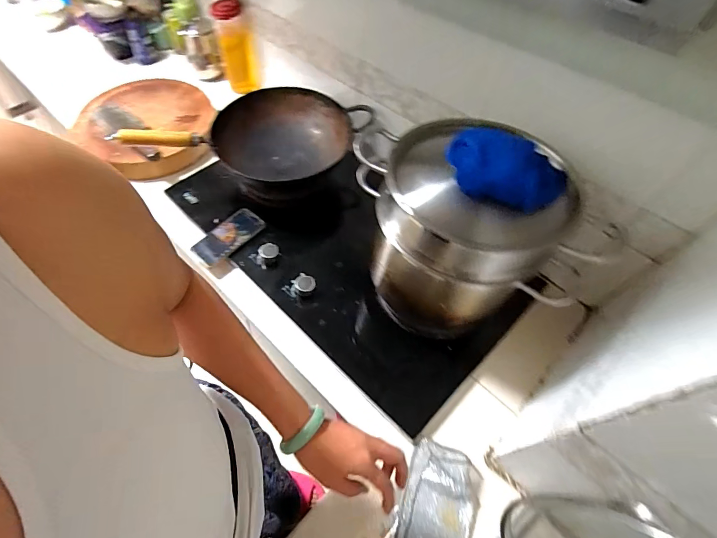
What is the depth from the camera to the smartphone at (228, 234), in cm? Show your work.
Edges: (201, 260), (257, 215)
Real size parallel to the image plane ≈ 15.7 cm
Size in the image = √((257 − 201)² + (260 − 215)²) = 72 px
Focal length ≈ 380 px
Depth = focal length × real size ÷ size in the image = 380 × 15.7 ÷ 72 = 82.9 cm
